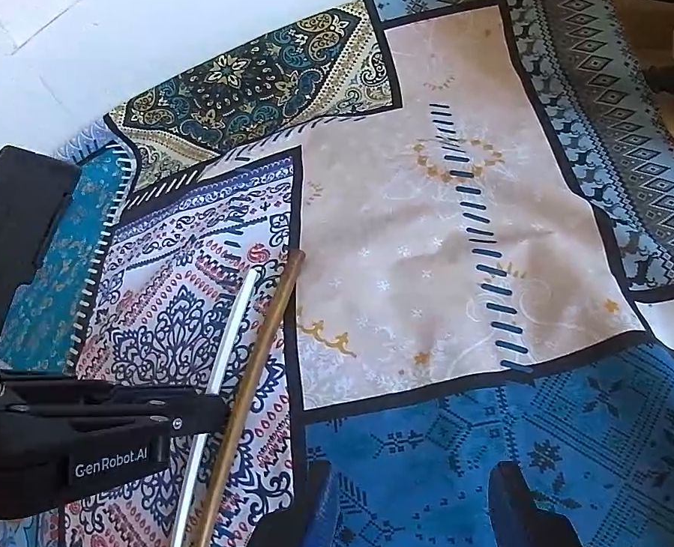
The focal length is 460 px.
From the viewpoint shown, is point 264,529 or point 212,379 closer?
point 264,529

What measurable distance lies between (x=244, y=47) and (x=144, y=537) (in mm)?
340

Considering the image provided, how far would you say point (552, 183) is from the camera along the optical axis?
233 mm

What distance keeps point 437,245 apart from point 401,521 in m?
0.14

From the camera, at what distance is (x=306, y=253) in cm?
26.0

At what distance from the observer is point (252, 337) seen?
0.24 m

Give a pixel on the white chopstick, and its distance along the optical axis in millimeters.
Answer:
(220, 360), 233 millimeters

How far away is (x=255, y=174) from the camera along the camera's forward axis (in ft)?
1.06

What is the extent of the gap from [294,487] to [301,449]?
18 millimetres

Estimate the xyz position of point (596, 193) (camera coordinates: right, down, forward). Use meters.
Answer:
(0.141, -0.050, 0.227)

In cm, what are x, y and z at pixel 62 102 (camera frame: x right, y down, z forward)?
(-26.0, -17.1, 36.0)

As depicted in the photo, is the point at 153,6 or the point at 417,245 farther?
the point at 153,6

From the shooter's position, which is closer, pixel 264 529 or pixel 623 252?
pixel 264 529

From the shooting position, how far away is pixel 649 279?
0.605ft

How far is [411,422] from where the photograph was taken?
188 millimetres

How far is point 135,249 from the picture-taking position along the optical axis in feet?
1.07

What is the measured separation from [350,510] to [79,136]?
0.39m

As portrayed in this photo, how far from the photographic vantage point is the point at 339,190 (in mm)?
284
